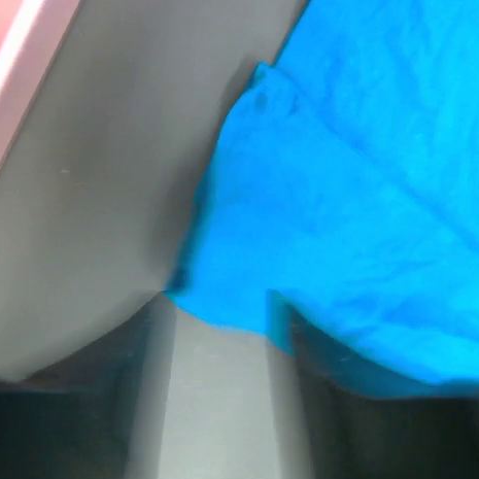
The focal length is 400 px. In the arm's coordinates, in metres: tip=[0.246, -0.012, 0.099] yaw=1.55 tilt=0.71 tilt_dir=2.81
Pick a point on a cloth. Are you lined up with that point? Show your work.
Cloth: pixel (369, 193)
Going straight down, the gripper lands at: (184, 256)
Offset right in the picture ≈ 0.110 m
Offset up in the picture ≈ 0.032 m
Picture right, in the arm's axes = (cos(yaw), sin(yaw)) = (cos(1.55), sin(1.55)) = (0.021, 1.000)
Picture up, in the arm's axes = (-sin(yaw), cos(yaw)) = (-1.000, 0.021)
Move = offset right * picture right + offset up * picture up = 0.110 * (0.021, 1.000) + 0.032 * (-1.000, 0.021) = (-0.030, 0.111) m
Target = tip + move = (0.246, -0.012) + (-0.030, 0.111) = (0.216, 0.099) m
Length of the move = sqrt((-0.030)^2 + 0.111^2) = 0.115 m
Lined up (within 0.02 m)? 0.115 >= 0.02, so no
